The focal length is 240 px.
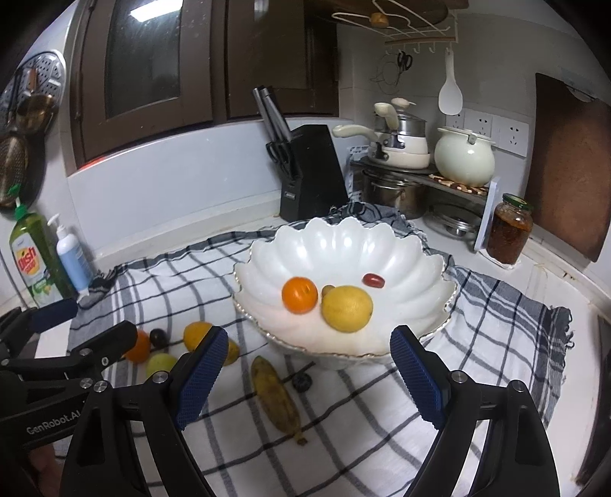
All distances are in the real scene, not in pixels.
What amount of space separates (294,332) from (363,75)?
2.413ft

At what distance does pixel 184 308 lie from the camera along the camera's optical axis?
328mm

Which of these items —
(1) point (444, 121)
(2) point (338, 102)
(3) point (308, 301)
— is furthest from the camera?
(2) point (338, 102)

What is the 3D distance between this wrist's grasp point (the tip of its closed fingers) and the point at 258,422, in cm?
14.7

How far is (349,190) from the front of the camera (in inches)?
25.67

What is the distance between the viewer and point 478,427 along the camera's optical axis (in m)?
0.16

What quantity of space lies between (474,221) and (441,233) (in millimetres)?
104

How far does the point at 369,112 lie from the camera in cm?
61.8

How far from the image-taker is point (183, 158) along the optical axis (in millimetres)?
430

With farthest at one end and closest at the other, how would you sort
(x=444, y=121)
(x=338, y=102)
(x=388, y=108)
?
(x=338, y=102)
(x=444, y=121)
(x=388, y=108)

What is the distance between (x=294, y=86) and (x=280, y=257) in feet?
1.72

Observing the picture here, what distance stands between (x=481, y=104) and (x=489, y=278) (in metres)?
0.47

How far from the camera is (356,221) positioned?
1.349ft

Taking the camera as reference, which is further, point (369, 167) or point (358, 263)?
point (369, 167)

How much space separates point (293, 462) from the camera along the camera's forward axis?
15.8 centimetres

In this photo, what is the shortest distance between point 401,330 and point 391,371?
0.17 meters

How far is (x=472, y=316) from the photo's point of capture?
0.955 feet

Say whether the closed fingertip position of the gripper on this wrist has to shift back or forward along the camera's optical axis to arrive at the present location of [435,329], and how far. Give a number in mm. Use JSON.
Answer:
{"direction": "forward", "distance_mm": 75}

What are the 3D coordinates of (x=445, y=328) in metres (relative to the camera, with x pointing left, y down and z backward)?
(-0.191, 0.092, -0.281)

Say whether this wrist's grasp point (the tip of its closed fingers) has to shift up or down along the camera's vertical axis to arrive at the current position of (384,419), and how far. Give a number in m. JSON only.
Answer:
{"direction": "down", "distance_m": 0.120}

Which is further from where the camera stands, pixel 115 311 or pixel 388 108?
pixel 388 108

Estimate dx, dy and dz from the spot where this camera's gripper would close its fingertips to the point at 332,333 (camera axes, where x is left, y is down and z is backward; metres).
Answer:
(-0.028, 0.051, -0.151)

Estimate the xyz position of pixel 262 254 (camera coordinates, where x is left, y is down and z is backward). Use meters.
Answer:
(0.070, -0.013, -0.353)

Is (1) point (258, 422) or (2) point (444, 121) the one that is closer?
(1) point (258, 422)

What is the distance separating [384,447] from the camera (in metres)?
0.17

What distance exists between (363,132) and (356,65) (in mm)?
316

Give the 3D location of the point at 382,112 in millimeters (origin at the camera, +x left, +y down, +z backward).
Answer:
(-141, -287, -369)
